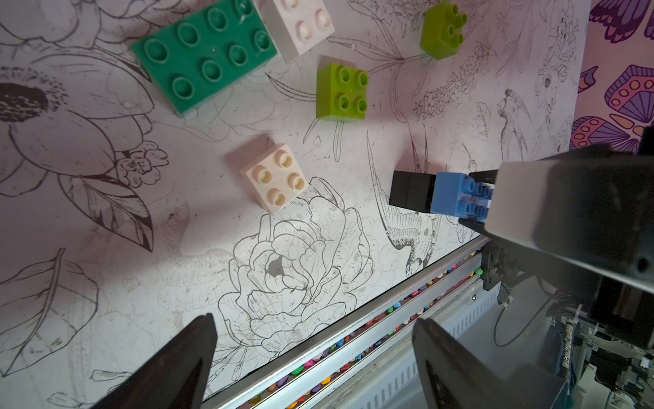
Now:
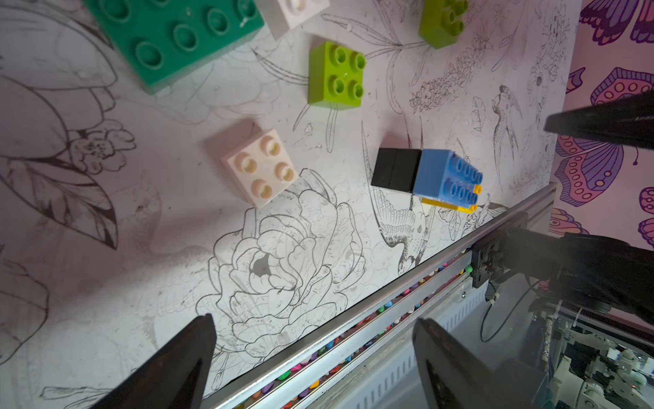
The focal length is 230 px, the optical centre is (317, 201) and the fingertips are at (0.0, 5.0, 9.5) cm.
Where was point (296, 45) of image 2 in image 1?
[304, 66]
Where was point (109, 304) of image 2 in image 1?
[146, 299]
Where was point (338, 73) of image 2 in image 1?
[343, 91]
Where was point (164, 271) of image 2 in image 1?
[191, 271]
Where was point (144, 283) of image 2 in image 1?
[175, 281]
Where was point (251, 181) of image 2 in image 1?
[266, 191]
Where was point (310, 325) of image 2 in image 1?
[321, 323]
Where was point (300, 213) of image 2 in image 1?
[311, 218]
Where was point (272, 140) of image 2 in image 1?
[284, 154]
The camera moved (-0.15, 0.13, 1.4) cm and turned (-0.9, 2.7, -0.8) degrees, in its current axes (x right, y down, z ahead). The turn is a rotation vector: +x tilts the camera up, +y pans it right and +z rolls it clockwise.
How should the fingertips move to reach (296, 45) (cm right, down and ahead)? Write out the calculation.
In image 1: (304, 66)
Lens distortion: small
With the camera's turn undone = (304, 66) rotated by (0.9, -2.7, 0.8) degrees = (295, 60)
Shift in y = 60 - 45 = 15 px
Pixels from centre = 60 - 201 = -141 px
Depth = (focal length × move down - pixels from centre × move ahead) / shift = (230 × 0.13 - (-141) × 1.4) / 15 = (29.9 - (-197.4)) / 15 = 227.3 / 15 = 15.2 cm
Right of the camera ≈ -1.4 cm
Down from the camera ≈ -9.7 cm
Offset = (right, down, depth) - fingertips = (-1.4, -9.7, 15.2) - (0.0, 5.0, 9.5) = (-1.4, -14.7, 5.7) cm
Between the fingers? no
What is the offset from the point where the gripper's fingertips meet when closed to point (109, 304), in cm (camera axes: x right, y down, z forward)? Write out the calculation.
In image 1: (146, 299)
Lens distortion: small
With the camera's turn undone = (146, 299) rotated by (0.9, -2.7, 0.8) degrees = (128, 296)
Shift in x = 128 - 109 = 19 px
Pixels from centre = 128 - 317 = -189 px
Depth = (focal length × move right - pixels from centre × move ahead) / shift = (230 × (-0.15) - (-189) × 1.4) / 19 = (-34.5 - (-264.6)) / 19 = 230.1 / 19 = 12.1 cm
Right of the camera ≈ -10.9 cm
Down from the camera ≈ 5.1 cm
Offset = (right, down, depth) - fingertips = (-10.9, 5.1, 12.1) - (0.0, 5.0, 9.5) = (-10.9, 0.1, 2.6) cm
Between the fingers? no
